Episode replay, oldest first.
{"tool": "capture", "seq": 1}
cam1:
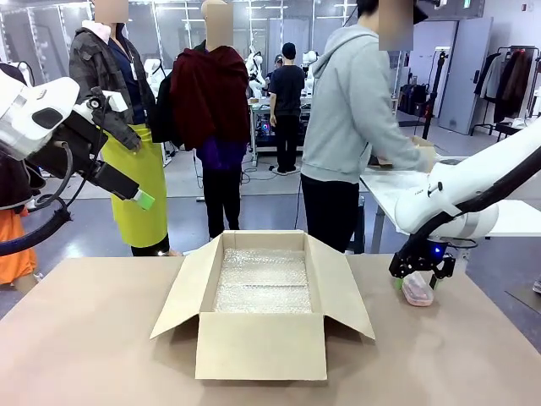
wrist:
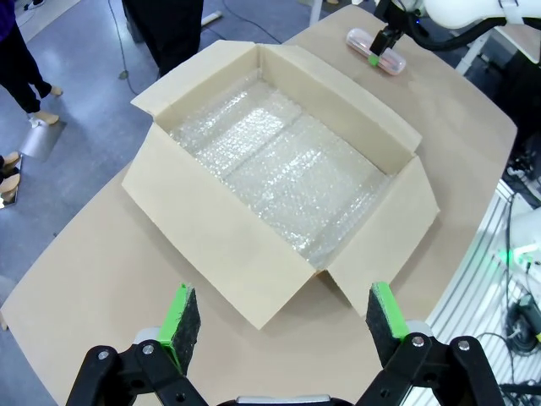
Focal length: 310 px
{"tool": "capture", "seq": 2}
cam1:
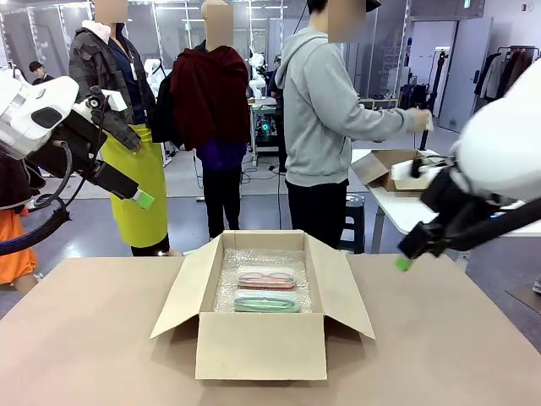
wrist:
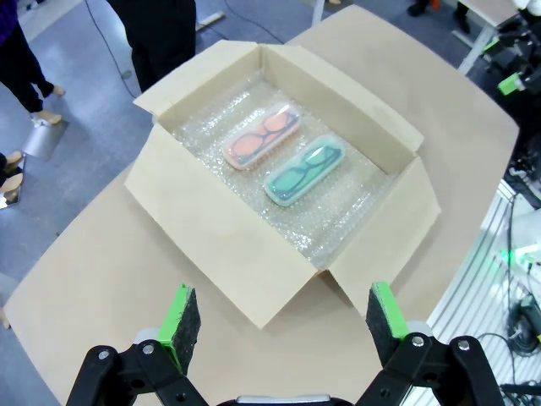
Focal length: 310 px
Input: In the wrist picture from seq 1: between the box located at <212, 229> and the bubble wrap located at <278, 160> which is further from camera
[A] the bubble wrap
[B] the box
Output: A
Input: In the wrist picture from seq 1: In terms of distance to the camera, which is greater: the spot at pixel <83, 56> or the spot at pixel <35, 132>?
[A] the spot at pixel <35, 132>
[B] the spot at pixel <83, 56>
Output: B
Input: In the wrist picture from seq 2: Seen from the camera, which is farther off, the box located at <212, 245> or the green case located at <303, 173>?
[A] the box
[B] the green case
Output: B
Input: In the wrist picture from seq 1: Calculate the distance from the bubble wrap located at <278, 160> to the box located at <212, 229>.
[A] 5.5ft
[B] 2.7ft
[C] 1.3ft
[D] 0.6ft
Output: D
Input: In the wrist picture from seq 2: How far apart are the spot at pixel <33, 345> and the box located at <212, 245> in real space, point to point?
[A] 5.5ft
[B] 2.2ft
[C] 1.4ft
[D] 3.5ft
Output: C
